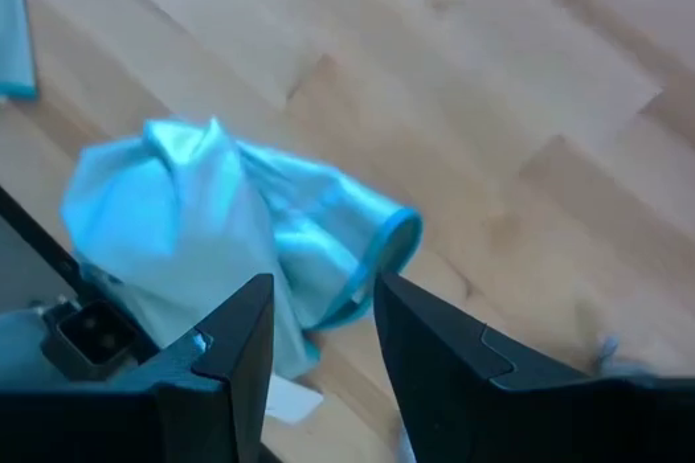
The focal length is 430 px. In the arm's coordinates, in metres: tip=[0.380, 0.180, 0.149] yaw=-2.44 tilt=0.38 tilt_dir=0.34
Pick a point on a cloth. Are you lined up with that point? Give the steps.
Cloth: pixel (197, 210)
Where the gripper would land: (403, 207)
Offset right in the image ≈ -0.099 m
Offset up in the image ≈ -0.001 m
Image right, in the arm's axes = (cos(yaw), sin(yaw)) = (cos(-2.44), sin(-2.44)) = (-0.764, -0.645)
Image up, in the arm's axes = (-sin(yaw), cos(yaw)) = (0.645, -0.764)
Move = offset right · image right + offset up · image up = -0.099 · (-0.764, -0.645) + (-0.001) · (0.645, -0.764) = (0.075, 0.065) m
New position = tip + move = (0.380, 0.180) + (0.075, 0.065) = (0.455, 0.245) m
Distance to move = √(0.075² + 0.065²) = 0.099 m
Lined up (within 0.02 m)? 0.099 ≥ 0.02, so no
